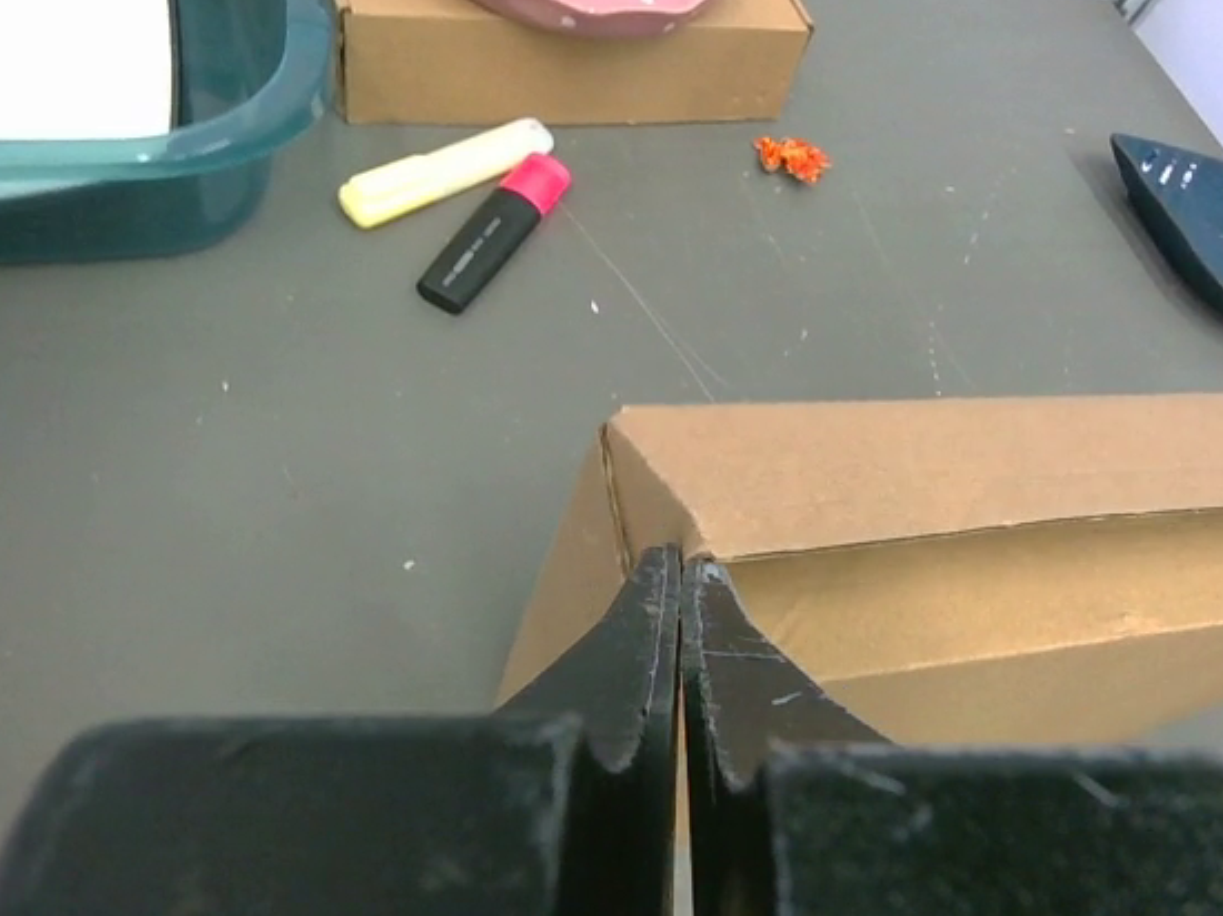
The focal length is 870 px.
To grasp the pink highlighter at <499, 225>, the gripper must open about 0.027 m.
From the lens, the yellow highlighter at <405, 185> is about 0.411 m away.
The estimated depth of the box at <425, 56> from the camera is 0.420 m.
